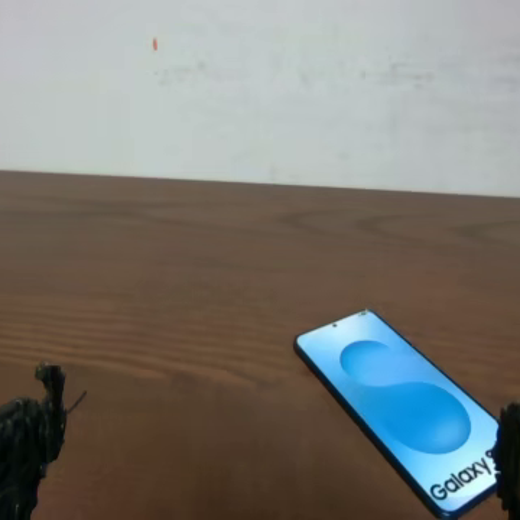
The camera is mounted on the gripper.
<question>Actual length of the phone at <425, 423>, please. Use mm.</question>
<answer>I'd say 153 millimetres.</answer>
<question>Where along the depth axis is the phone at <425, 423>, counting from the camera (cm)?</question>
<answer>Approximately 29 centimetres.</answer>
